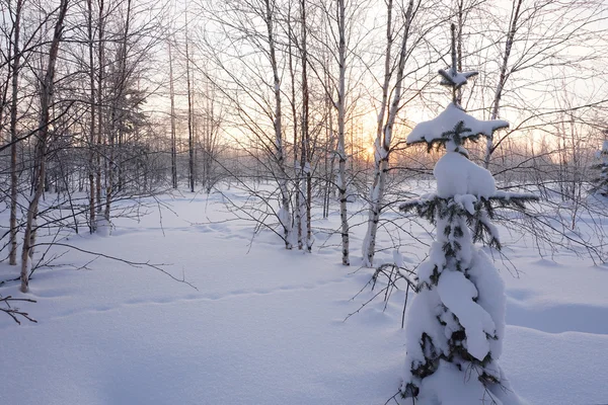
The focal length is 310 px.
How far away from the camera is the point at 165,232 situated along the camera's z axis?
668 centimetres

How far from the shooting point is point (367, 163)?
6039 millimetres

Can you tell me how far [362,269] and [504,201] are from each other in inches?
117

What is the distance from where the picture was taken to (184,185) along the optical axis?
27.7 m

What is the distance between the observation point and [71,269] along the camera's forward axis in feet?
13.4

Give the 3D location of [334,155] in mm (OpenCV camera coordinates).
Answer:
(484, -737, 4926)

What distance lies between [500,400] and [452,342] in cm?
37

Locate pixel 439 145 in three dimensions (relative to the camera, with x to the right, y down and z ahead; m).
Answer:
(0.81, -0.34, 1.89)

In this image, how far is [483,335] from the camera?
61.1 inches

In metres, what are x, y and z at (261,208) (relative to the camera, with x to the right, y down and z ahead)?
(-1.71, 0.23, 12.81)

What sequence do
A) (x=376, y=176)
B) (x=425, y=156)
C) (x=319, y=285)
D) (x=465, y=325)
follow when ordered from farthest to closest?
1. (x=425, y=156)
2. (x=376, y=176)
3. (x=319, y=285)
4. (x=465, y=325)

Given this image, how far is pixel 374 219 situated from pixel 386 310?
4.85 feet

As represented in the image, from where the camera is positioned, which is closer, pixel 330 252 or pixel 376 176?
pixel 376 176

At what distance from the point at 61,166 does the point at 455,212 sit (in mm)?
3885

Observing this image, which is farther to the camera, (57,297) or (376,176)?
(376,176)

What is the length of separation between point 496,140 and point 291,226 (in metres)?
3.81

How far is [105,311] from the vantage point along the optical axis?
2.96m

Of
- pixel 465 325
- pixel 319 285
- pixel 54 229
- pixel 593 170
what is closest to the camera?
pixel 465 325

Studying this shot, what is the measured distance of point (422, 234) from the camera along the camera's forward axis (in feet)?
26.6

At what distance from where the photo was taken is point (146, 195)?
141 inches

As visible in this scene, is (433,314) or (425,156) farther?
(425,156)

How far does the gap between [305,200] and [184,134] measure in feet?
66.0

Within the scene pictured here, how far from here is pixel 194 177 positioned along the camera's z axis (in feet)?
73.0
